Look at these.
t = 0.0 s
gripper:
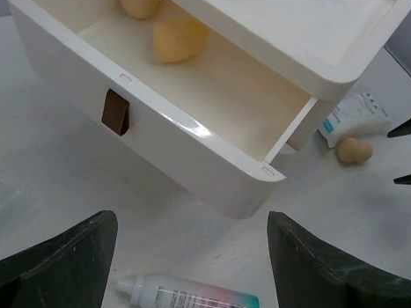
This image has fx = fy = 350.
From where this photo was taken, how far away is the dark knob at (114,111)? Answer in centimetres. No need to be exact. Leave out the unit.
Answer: 27
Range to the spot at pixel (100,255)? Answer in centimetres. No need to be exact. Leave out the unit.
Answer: 13
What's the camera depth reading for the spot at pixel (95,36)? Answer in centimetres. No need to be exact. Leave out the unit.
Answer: 36
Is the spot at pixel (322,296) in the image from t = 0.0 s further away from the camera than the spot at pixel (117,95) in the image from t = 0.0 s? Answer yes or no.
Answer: no
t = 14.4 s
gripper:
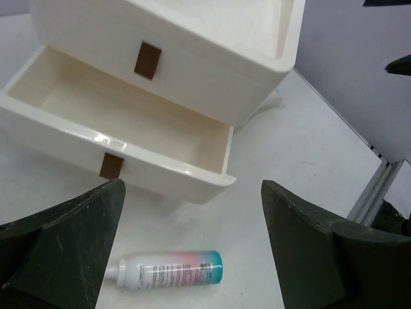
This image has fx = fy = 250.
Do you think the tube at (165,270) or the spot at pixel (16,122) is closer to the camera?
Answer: spot at pixel (16,122)
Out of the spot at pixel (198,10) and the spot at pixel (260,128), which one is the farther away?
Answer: spot at pixel (260,128)
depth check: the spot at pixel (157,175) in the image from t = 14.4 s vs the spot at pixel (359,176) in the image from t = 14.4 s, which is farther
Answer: spot at pixel (359,176) in the image from t = 14.4 s
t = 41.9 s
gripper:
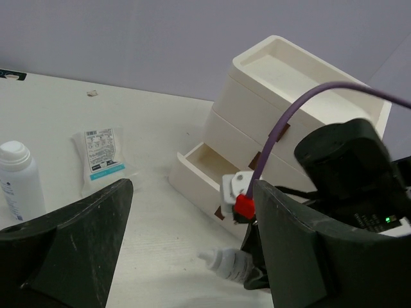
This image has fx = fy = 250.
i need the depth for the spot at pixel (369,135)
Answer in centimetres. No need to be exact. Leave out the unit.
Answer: 20
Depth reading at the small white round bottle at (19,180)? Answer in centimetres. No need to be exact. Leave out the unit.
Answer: 30
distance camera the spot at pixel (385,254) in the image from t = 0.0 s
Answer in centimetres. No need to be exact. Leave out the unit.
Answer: 48
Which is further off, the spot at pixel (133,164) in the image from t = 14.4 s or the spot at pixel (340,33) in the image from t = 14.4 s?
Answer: spot at pixel (340,33) in the image from t = 14.4 s
